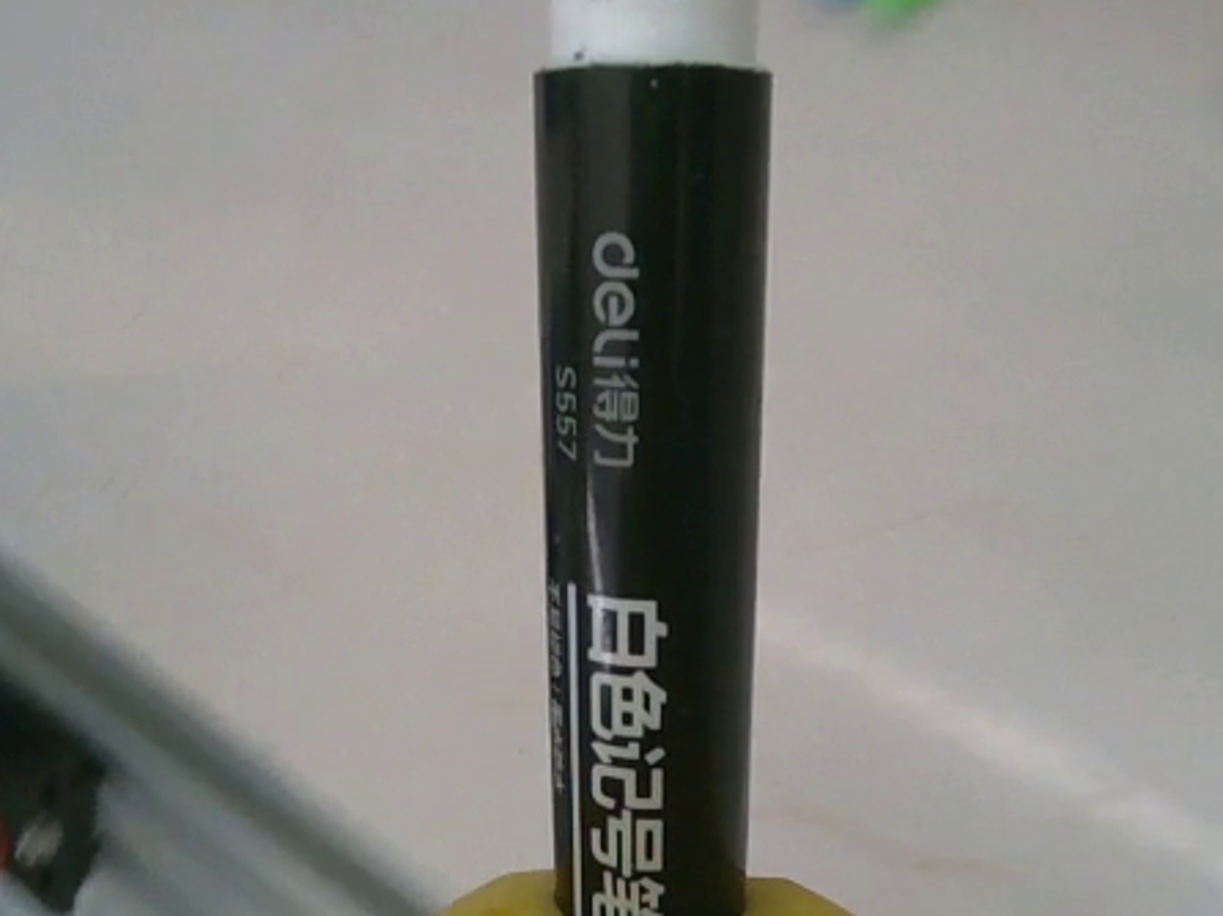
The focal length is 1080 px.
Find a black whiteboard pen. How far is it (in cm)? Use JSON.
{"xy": [654, 97], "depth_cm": 5.8}
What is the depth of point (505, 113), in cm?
20.8
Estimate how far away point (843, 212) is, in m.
0.177
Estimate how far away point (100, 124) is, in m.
0.272
